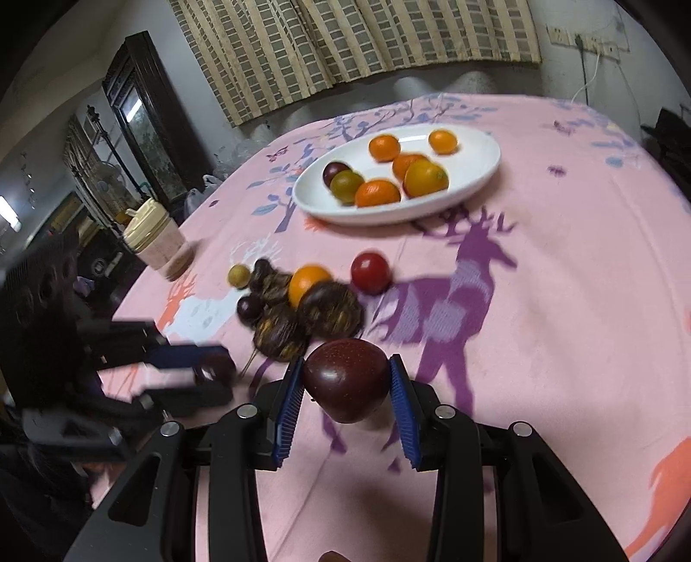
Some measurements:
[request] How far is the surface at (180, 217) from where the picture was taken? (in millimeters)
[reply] About 1585 millimeters.
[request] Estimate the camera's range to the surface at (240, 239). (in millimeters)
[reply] About 343 millimeters.
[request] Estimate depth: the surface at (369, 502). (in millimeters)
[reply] About 108 millimeters.
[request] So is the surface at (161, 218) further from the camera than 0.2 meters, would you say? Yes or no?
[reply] Yes.
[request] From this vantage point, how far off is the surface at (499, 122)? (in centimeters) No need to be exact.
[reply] About 34 centimeters.
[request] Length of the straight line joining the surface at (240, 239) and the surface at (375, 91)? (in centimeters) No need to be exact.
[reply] About 95 centimeters.
